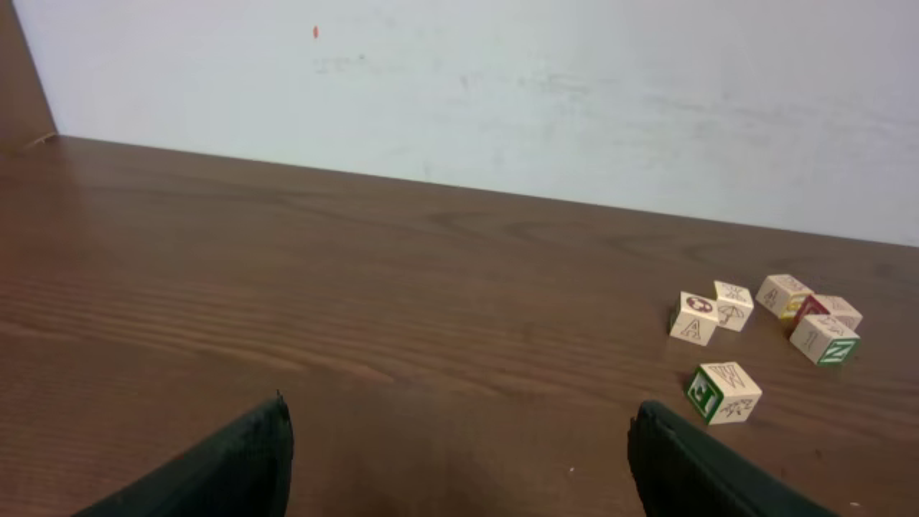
the pale cube at (827,342) side relative to gripper (left/right) = Right
the pale block at (694,318) ahead of fingertips along the gripper's axis = 25 cm
the pale cube at (827,342) along-axis offset from fingertips = 24 cm
